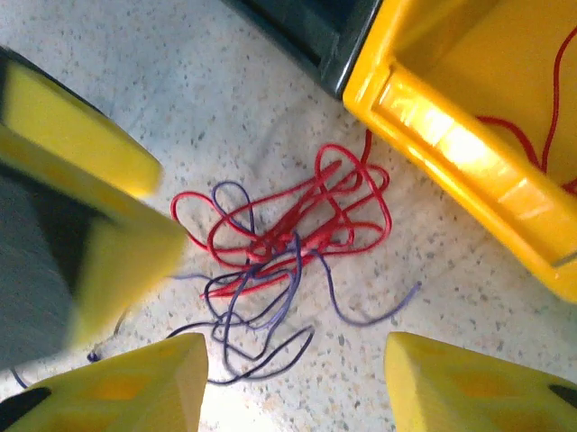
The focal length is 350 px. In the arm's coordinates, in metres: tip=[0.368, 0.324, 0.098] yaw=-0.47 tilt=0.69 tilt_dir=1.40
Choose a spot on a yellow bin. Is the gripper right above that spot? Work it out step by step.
Yellow bin: at (442, 63)
Where the gripper would land: (334, 323)
Gap right in the image ≈ 0.058 m
Gap up in the image ≈ 0.124 m
Image right, in the arm's axes = (cos(yaw), sin(yaw)) = (cos(-0.47), sin(-0.47)) = (0.892, -0.453)
Image up, in the arm's axes = (-sin(yaw), cos(yaw)) = (0.453, 0.892)
Move = gap right × image right + gap up × image up = 0.058 × (0.892, -0.453) + 0.124 × (0.453, 0.892) = (0.108, 0.084) m
Goal = tip + move = (0.368, 0.324) + (0.108, 0.084) = (0.476, 0.408) m
Length of the move = √(0.108² + 0.084²) = 0.137 m
Lined up (within 0.02 m)? 0.137 ≥ 0.02, so no
